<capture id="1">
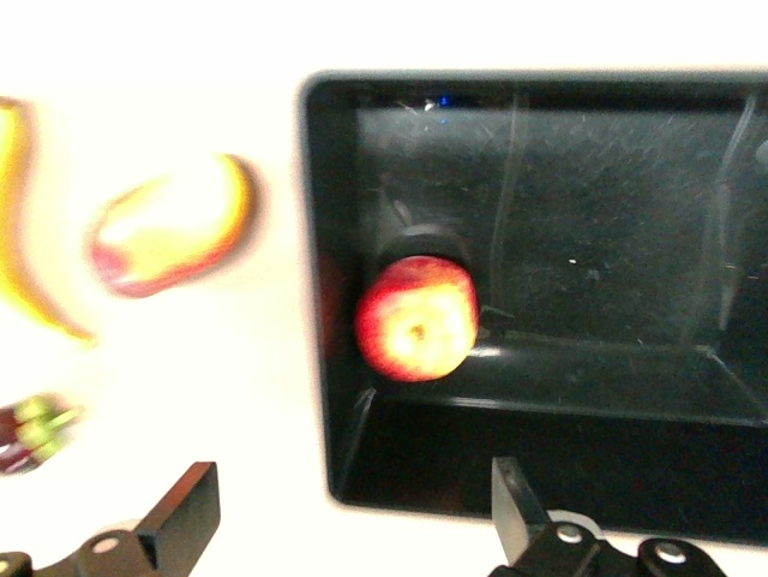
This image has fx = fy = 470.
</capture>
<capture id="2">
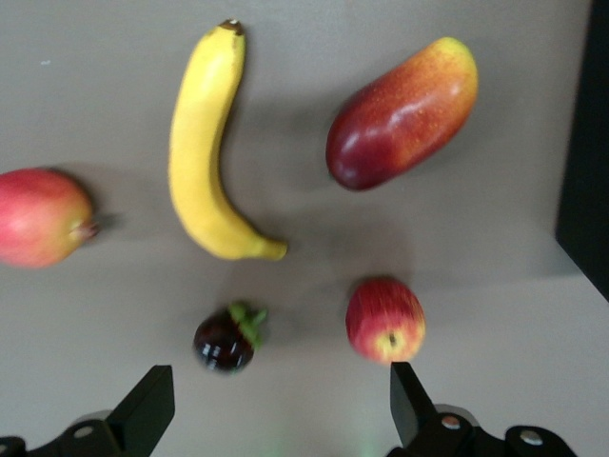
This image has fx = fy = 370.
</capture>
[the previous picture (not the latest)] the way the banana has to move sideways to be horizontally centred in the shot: right.
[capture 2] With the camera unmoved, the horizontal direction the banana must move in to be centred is right.
